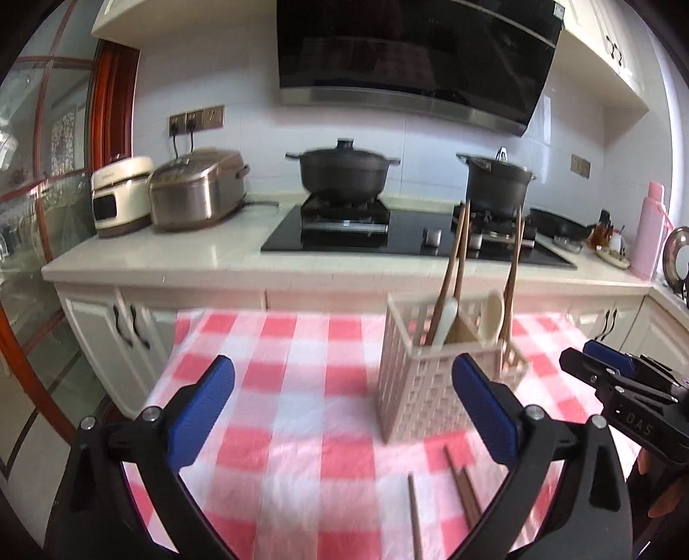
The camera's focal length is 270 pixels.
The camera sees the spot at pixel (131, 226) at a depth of sixty-three centimetres.
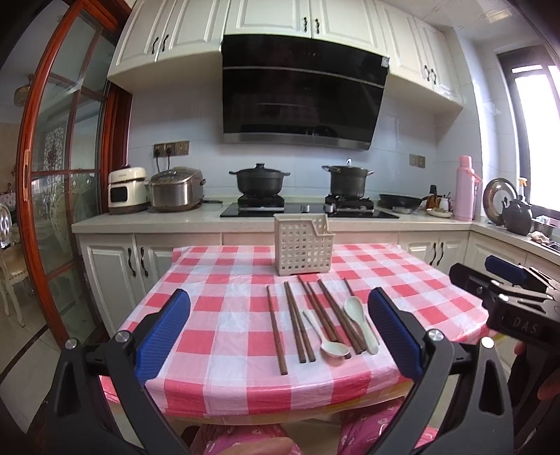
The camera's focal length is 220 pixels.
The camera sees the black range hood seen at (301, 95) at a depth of one hundred centimetres.
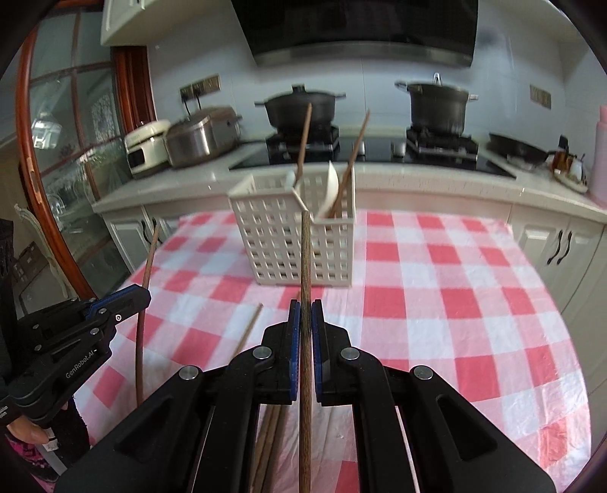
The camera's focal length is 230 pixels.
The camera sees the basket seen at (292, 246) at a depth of twenty-nine centimetres.
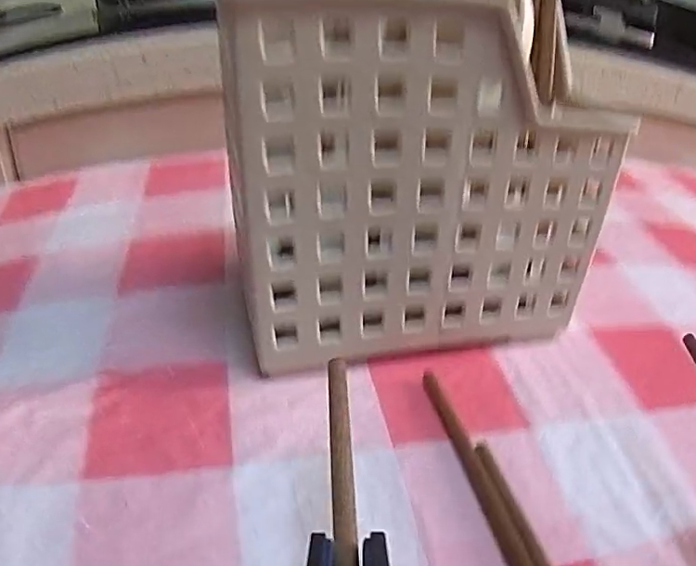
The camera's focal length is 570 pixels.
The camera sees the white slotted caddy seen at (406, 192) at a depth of nineteen centimetres.
